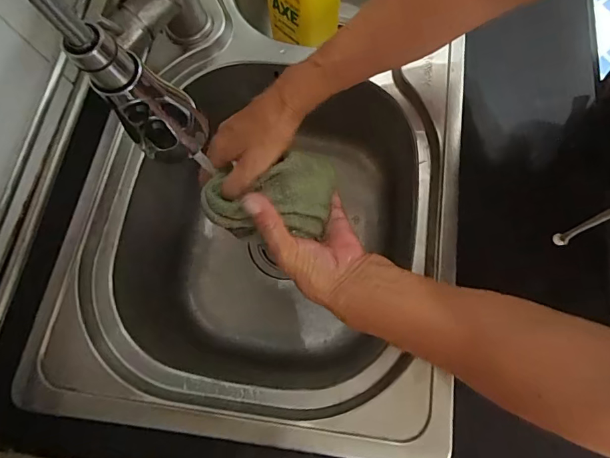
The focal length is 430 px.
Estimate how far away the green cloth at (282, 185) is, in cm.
38.3
